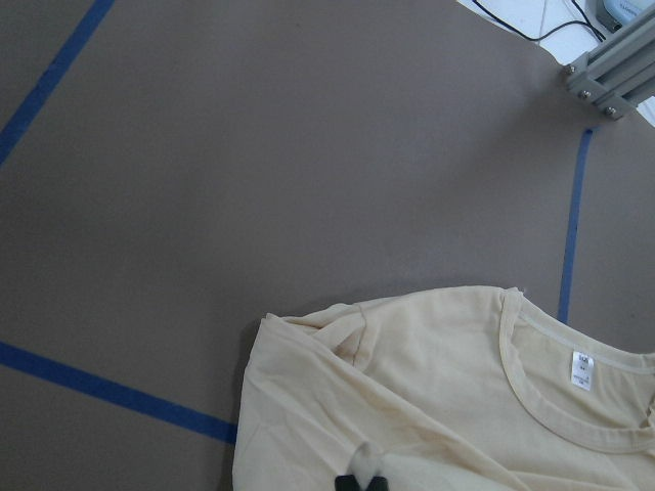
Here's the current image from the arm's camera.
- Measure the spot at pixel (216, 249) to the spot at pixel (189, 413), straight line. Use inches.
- 3.8 inches
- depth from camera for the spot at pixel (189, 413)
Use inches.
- 10.4 inches
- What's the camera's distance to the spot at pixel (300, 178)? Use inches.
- 13.0 inches
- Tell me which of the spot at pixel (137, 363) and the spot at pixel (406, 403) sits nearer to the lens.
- the spot at pixel (137, 363)
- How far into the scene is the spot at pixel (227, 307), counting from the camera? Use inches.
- 11.3 inches
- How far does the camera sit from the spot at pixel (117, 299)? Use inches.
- 10.5 inches
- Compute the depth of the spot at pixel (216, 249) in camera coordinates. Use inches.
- 11.6 inches
